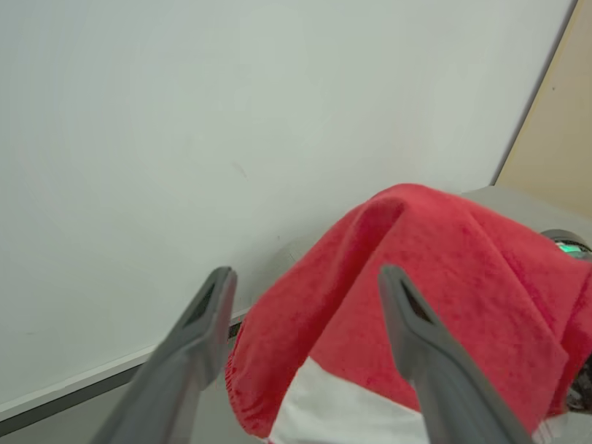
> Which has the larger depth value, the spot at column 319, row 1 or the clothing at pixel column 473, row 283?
spot at column 319, row 1
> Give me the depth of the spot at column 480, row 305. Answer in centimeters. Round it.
15
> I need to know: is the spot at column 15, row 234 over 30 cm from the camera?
Yes.
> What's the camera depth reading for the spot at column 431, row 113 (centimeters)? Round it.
106
